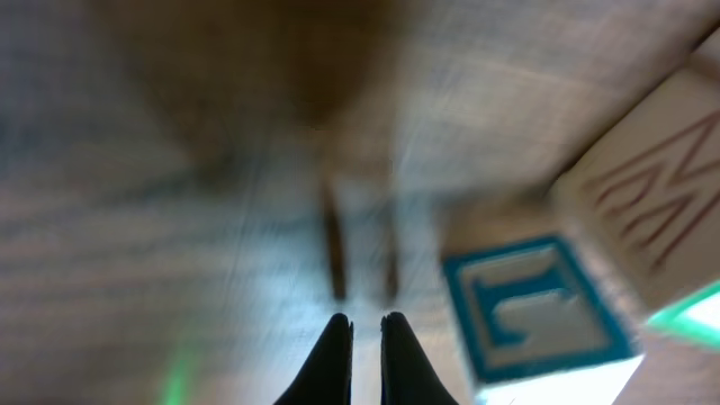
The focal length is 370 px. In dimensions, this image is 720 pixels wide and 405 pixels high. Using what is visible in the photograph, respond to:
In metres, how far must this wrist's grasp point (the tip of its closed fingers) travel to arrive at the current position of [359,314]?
0.008

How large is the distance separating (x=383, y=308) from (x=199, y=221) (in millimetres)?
54

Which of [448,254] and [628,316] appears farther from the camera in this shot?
[628,316]

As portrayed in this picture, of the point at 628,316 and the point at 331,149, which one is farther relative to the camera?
the point at 628,316

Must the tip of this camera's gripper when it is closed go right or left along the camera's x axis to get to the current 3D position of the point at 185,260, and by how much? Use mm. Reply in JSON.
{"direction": "left", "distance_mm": 38}

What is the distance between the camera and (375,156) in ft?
0.214

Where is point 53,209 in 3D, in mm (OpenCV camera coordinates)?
(-57, 1, 67)

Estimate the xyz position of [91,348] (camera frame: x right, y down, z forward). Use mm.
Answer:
(-77, 41, 103)

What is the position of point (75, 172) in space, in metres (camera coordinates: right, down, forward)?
(-0.049, -0.005, 0.062)

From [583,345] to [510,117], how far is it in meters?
0.046

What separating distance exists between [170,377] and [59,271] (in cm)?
5.9

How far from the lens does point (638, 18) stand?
5.2 cm

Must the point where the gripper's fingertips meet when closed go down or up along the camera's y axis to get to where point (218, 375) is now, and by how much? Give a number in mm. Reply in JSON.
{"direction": "down", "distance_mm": 24}

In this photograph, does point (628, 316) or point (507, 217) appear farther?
point (628, 316)

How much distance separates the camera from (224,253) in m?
0.080

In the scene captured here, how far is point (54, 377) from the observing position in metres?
0.113

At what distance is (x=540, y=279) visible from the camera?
0.261ft

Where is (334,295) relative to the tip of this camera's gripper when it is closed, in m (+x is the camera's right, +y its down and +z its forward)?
(-0.006, -0.010, -0.001)

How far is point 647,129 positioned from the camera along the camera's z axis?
0.199 feet

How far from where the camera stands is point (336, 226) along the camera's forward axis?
7.7 cm

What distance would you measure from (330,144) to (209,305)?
0.058 metres

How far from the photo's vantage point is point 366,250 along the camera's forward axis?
3.26 inches

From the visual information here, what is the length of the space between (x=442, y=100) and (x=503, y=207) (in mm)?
30

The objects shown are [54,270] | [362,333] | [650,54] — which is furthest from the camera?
[362,333]

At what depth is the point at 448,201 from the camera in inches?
2.93

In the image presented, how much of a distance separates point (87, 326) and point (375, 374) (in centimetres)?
9.0

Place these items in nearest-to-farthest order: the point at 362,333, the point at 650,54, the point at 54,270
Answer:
the point at 650,54, the point at 54,270, the point at 362,333
